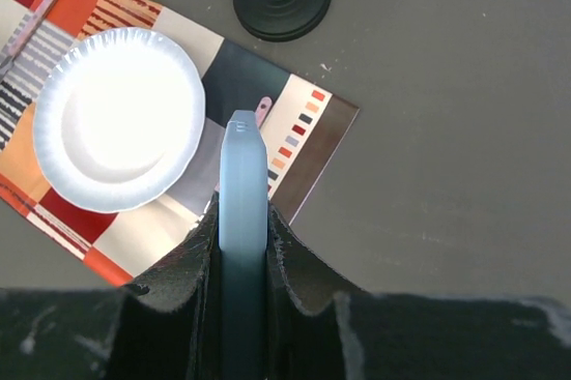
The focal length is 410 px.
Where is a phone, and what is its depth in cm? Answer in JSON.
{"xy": [241, 167], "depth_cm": 10.1}
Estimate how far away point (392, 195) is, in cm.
40.6
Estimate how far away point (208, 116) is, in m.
0.46
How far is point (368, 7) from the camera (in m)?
0.45
